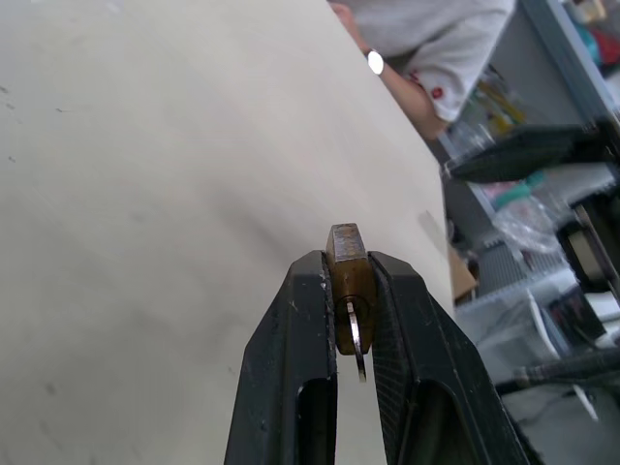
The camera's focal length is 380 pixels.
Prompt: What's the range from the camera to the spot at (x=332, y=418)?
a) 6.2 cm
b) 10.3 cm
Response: a) 6.2 cm

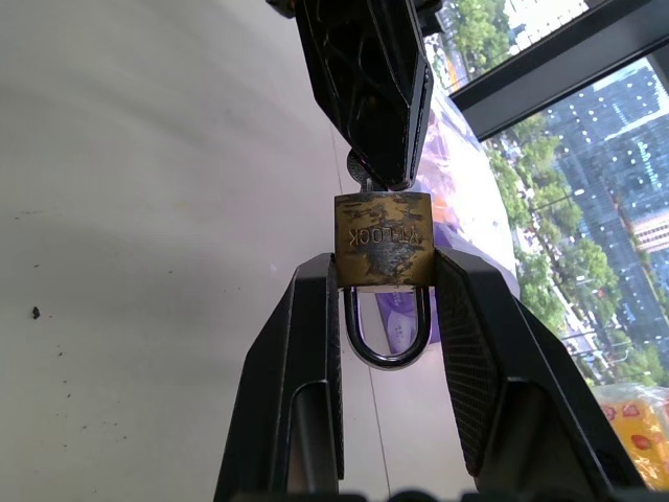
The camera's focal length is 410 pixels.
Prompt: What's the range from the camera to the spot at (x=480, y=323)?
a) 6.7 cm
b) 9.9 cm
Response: a) 6.7 cm

